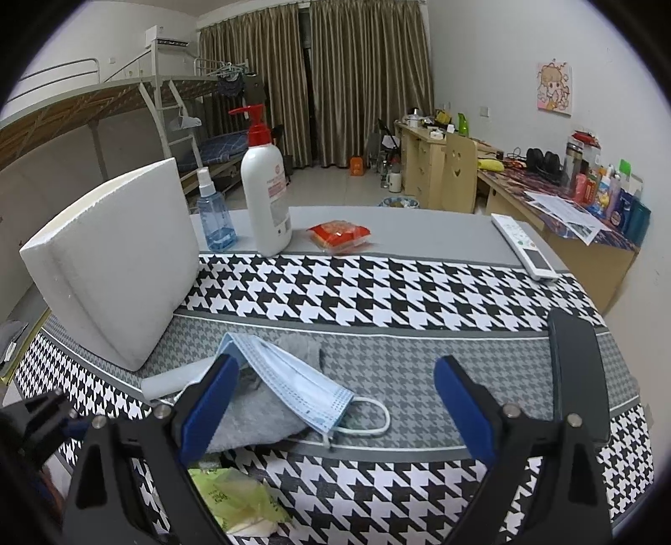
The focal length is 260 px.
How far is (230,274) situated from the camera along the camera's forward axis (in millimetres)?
302

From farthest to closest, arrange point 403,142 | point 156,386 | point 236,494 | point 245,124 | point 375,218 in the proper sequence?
1. point 245,124
2. point 403,142
3. point 375,218
4. point 156,386
5. point 236,494

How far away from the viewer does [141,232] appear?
0.609 ft

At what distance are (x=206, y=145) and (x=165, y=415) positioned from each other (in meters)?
3.668

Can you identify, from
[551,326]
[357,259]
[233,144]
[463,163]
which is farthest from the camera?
[233,144]

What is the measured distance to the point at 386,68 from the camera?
2.389m

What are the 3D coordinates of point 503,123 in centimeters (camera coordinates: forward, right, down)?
(119.5, 111.8, -109.2)

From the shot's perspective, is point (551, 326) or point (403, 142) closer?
point (551, 326)

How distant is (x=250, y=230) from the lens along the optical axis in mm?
389

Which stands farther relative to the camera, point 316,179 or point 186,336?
point 316,179

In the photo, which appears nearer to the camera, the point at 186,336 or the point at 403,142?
the point at 186,336

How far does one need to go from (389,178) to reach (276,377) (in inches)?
103.68

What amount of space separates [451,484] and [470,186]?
0.943 meters

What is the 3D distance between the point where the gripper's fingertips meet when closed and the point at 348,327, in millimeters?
102

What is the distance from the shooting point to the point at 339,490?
0.123 meters

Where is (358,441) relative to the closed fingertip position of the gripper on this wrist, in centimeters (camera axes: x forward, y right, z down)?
(2.1, 1.4, 6.8)

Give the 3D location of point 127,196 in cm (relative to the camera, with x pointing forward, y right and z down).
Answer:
(15.9, -18.3, -7.8)

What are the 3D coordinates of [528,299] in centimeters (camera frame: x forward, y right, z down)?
(24.3, 22.8, 1.6)

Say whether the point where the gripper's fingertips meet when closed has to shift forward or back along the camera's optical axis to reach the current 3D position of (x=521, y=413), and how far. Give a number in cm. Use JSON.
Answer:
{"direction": "back", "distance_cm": 7.0}

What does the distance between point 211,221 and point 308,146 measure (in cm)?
344.5

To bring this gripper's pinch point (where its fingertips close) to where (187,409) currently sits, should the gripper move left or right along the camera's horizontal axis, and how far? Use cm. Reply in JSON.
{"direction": "left", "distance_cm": 5.0}

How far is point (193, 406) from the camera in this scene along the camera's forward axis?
69mm

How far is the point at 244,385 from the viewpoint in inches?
7.07

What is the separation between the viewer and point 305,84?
8.600ft

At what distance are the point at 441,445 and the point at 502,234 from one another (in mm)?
357

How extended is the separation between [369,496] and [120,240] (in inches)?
10.64

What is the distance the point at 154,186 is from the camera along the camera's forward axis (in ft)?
0.629
